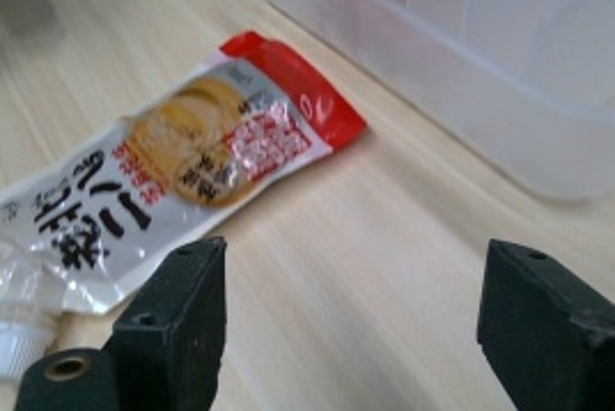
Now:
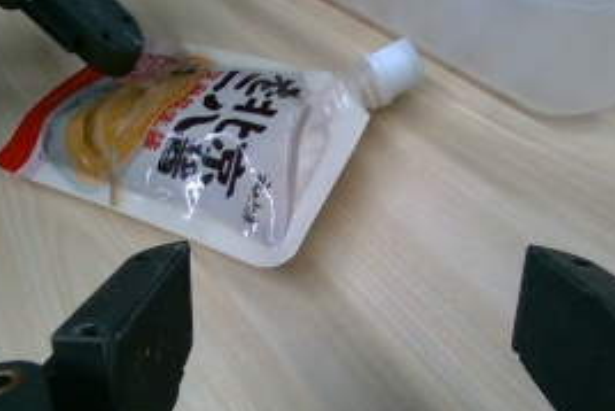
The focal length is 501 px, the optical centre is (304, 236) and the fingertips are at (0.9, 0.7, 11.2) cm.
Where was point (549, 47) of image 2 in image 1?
[549, 140]
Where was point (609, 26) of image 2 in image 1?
[607, 133]
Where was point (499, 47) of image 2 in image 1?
[501, 129]
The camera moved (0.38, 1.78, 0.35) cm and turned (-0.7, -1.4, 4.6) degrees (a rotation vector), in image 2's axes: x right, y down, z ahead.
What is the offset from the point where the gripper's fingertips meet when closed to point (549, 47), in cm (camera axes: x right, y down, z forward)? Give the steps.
Same point in image 1: (549, 140)
Lens distortion: small
Without the rotation = (549, 140) rotated by (0.7, 1.4, -4.6) degrees = (556, 112)
Parallax in y = 112 - 47 = 65 px
Pixels from centre = 112 - 236 = -124 px
Depth = (focal length × move down - pixels from centre × move ahead) / parallax = (501 × 1.78 - (-124) × 0.35) / 65 = (891.78 - (-43.4)) / 65 = 935.18 / 65 = 14.4 cm
Right of the camera = (x - centre x) × depth / focal length = (549 - 304) × 14.4 / 501 = 7.0 cm
Down from the camera = (y - centre y) × depth / focal length = (47 - 236) × 14.4 / 501 = -5.4 cm
From the fingertips = (right, down, depth) - fingertips = (7.0, -5.4, 14.4) - (0.9, 0.7, 11.2) = (6.1, -6.1, 3.2) cm
If I closed now, would that point be between the fingertips? no
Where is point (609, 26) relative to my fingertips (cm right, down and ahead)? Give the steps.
Same point in image 1: (607, 133)
Lens distortion: small
Without the rotation = (607, 133) rotated by (0.7, 1.4, -4.6) degrees = (615, 100)
Parallax in y = 100 - 26 = 74 px
Pixels from centre = 100 - 236 = -136 px
Depth = (focal length × move down - pixels from centre × move ahead) / parallax = (501 × 1.78 - (-136) × 0.35) / 74 = (891.78 - (-47.6)) / 74 = 939.38 / 74 = 12.7 cm
Right of the camera = (x - centre x) × depth / focal length = (609 - 304) × 12.7 / 501 = 7.7 cm
Down from the camera = (y - centre y) × depth / focal length = (26 - 236) × 12.7 / 501 = -5.3 cm
From the fingertips = (right, down, depth) - fingertips = (7.7, -5.3, 12.7) - (0.9, 0.7, 11.2) = (6.8, -6.0, 1.5) cm
If I closed now, would that point be between the fingertips? no
